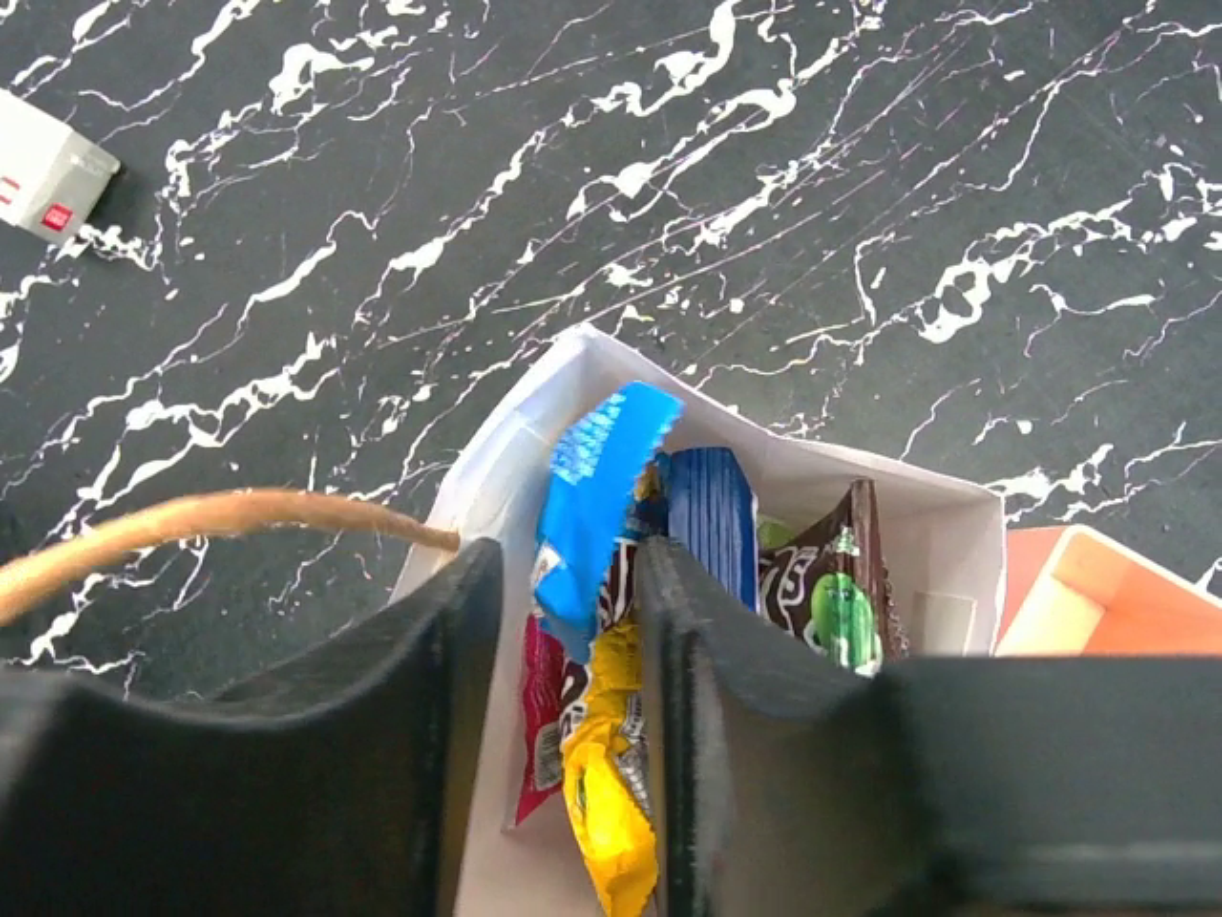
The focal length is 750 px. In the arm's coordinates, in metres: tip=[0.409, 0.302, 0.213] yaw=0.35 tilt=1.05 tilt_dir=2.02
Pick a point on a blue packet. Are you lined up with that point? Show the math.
Blue packet: pixel (608, 449)
Going straight down, the gripper lands at: (571, 550)
Offset right in the picture ≈ 0.009 m
Offset up in the picture ≈ 0.017 m
Picture right, in the arm's axes = (cos(yaw), sin(yaw)) = (cos(0.35), sin(0.35)) = (0.939, 0.343)
Picture up, in the arm's axes = (-sin(yaw), cos(yaw)) = (-0.343, 0.939)
Move = offset right × picture right + offset up × picture up = 0.009 × (0.939, 0.343) + 0.017 × (-0.343, 0.939) = (0.003, 0.019) m
New position = tip + move = (0.409, 0.302) + (0.003, 0.019) = (0.412, 0.321) m
Length of the move = √(0.003² + 0.019²) = 0.019 m
Lined up (within 0.02 m)? 0.019 < 0.02, so yes
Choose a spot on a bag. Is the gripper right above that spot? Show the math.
Bag: pixel (802, 455)
Going straight down, the gripper lands at: (571, 550)
Offset right in the picture ≈ 0.046 m
Offset up in the picture ≈ 0.019 m
Picture right, in the arm's axes = (cos(yaw), sin(yaw)) = (cos(0.35), sin(0.35)) = (0.939, 0.343)
Picture up, in the arm's axes = (-sin(yaw), cos(yaw)) = (-0.343, 0.939)
Move = offset right × picture right + offset up × picture up = 0.046 × (0.939, 0.343) + 0.019 × (-0.343, 0.939) = (0.037, 0.034) m
New position = tip + move = (0.409, 0.302) + (0.037, 0.034) = (0.446, 0.336) m
Length of the move = √(0.037² + 0.034²) = 0.050 m
Lined up (within 0.02 m)? 0.050 ≥ 0.02, so no
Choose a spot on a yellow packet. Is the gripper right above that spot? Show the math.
Yellow packet: pixel (611, 765)
Going straight down, the gripper lands at: (571, 550)
Offset right in the picture ≈ 0.000 m
Offset up in the picture ≈ -0.055 m
Picture right, in the arm's axes = (cos(yaw), sin(yaw)) = (cos(0.35), sin(0.35)) = (0.939, 0.343)
Picture up, in the arm's axes = (-sin(yaw), cos(yaw)) = (-0.343, 0.939)
Move = offset right × picture right + offset up × picture up = 0.000 × (0.939, 0.343) + (-0.055) × (-0.343, 0.939) = (0.019, -0.052) m
New position = tip + move = (0.409, 0.302) + (0.019, -0.052) = (0.428, 0.250) m
Length of the move = √(0.019² + (-0.052)²) = 0.055 m
Lined up (within 0.02 m)? 0.055 ≥ 0.02, so no
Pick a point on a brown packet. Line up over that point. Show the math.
Brown packet: pixel (831, 583)
Going straight down, the gripper lands at: (571, 550)
Offset right in the picture ≈ 0.052 m
Offset up in the picture ≈ -0.006 m
Picture right, in the arm's axes = (cos(yaw), sin(yaw)) = (cos(0.35), sin(0.35)) = (0.939, 0.343)
Picture up, in the arm's axes = (-sin(yaw), cos(yaw)) = (-0.343, 0.939)
Move = offset right × picture right + offset up × picture up = 0.052 × (0.939, 0.343) + (-0.006) × (-0.343, 0.939) = (0.051, 0.012) m
New position = tip + move = (0.409, 0.302) + (0.051, 0.012) = (0.460, 0.314) m
Length of the move = √(0.051² + 0.012²) = 0.052 m
Lined up already (within 0.02 m)? 0.052 ≥ 0.02, so no
